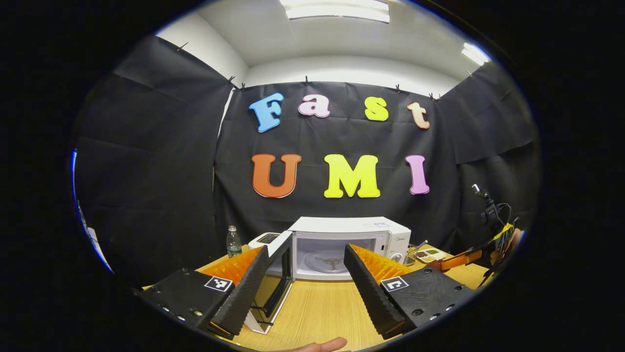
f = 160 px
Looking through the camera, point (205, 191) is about 0.78 m away.
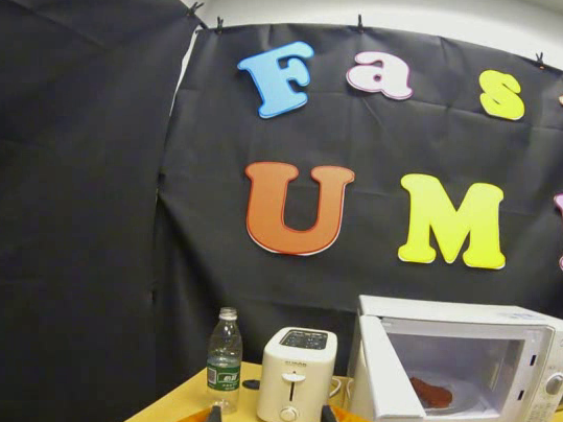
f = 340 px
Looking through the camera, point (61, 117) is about 0.65 m away.
